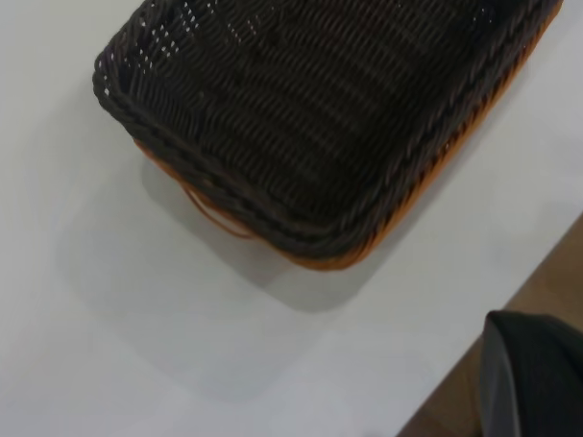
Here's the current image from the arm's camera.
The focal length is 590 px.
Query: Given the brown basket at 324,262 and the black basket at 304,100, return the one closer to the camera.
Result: The brown basket.
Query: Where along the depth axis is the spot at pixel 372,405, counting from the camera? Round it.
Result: 42 cm.
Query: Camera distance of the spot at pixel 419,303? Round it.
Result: 44 cm.
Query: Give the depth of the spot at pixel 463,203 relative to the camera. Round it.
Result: 47 cm.
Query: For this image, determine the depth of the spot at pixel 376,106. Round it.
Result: 45 cm.
